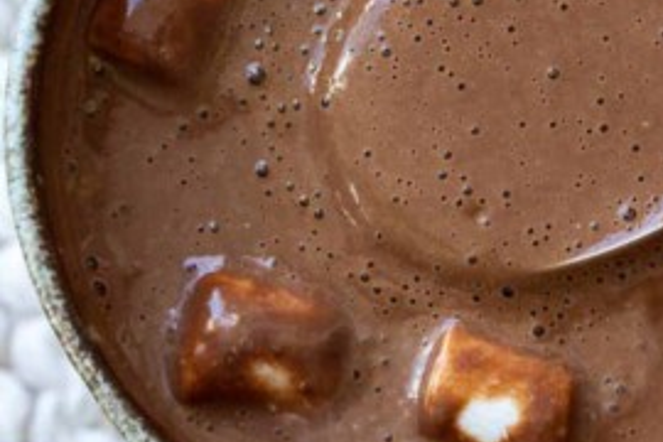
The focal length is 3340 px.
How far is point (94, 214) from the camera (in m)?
0.345
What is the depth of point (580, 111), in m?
0.339
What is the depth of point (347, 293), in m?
0.341
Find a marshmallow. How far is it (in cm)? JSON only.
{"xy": [259, 345], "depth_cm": 33.9}
